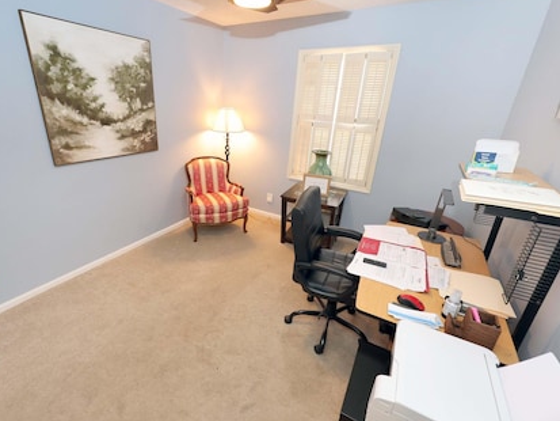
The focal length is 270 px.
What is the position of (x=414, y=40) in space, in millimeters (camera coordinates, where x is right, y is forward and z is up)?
(1136, 2618, 1506)

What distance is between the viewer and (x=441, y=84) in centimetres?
263

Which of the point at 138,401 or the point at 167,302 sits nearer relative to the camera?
the point at 138,401

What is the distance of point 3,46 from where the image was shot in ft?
5.03

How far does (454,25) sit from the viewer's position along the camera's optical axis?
248 centimetres

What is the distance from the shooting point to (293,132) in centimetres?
327

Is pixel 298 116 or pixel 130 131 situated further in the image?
pixel 298 116

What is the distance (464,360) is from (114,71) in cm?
287

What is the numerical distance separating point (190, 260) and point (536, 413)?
2461 mm

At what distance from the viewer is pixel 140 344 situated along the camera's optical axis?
5.61ft

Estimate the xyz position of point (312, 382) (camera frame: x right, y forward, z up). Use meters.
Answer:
(0.16, 1.65, -1.02)

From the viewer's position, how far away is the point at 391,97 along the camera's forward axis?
9.19ft

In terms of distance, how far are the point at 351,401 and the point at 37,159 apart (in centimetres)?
248

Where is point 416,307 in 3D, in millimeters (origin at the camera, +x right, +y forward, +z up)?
(551, 1237, -408)

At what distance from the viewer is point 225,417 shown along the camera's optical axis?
1399 mm

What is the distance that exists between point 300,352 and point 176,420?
0.83 m

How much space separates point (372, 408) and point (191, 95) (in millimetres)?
3167

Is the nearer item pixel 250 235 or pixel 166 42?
pixel 166 42

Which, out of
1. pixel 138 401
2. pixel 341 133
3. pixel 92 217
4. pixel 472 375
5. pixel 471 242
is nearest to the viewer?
pixel 472 375

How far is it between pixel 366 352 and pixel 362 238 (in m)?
0.76

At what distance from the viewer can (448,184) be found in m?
2.85

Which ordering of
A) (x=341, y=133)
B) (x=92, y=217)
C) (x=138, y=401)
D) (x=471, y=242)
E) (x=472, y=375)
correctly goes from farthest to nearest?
(x=341, y=133), (x=92, y=217), (x=471, y=242), (x=138, y=401), (x=472, y=375)

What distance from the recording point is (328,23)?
9.25ft
